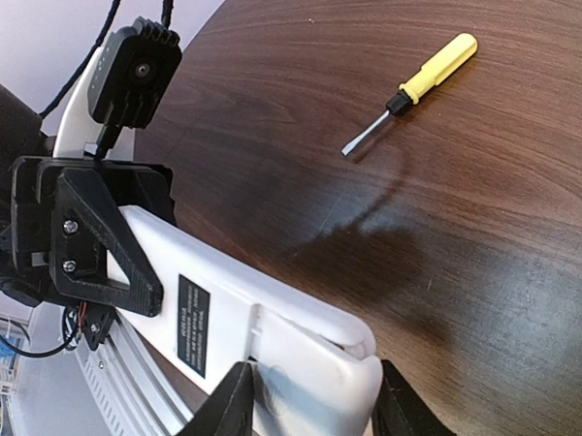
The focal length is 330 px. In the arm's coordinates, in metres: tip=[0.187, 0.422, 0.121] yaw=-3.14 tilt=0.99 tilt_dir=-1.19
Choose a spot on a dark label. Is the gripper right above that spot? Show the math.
Dark label: pixel (193, 325)
Where the gripper would land: (311, 377)
Gap right in the image ≈ -0.035 m
Gap up in the image ≈ 0.016 m
Image right, in the arm's axes = (cos(yaw), sin(yaw)) = (cos(-3.14), sin(-3.14)) = (-1.000, -0.002)
Image up, in the arm's axes = (-sin(yaw), cos(yaw)) = (0.002, -1.000)
Move = gap right × image right + gap up × image up = -0.035 × (-1.000, -0.002) + 0.016 × (0.002, -1.000) = (0.035, -0.016) m
New position = tip + move = (0.187, 0.422) + (0.035, -0.016) = (0.222, 0.406) m
Distance to move = √(0.035² + (-0.016)²) = 0.038 m
Lined up (within 0.02 m)? 0.038 ≥ 0.02, so no
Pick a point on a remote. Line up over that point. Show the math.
Remote: pixel (235, 305)
Where the gripper would land: (311, 377)
Gap right in the image ≈ -0.012 m
Gap up in the image ≈ 0.021 m
Image right, in the arm's axes = (cos(yaw), sin(yaw)) = (cos(-3.14), sin(-3.14)) = (-1.000, -0.002)
Image up, in the arm's axes = (-sin(yaw), cos(yaw)) = (0.002, -1.000)
Move = gap right × image right + gap up × image up = -0.012 × (-1.000, -0.002) + 0.021 × (0.002, -1.000) = (0.012, -0.021) m
New position = tip + move = (0.187, 0.422) + (0.012, -0.021) = (0.199, 0.401) m
Distance to move = √(0.012² + (-0.021)²) = 0.024 m
Lined up already (within 0.02 m)? 0.024 ≥ 0.02, so no
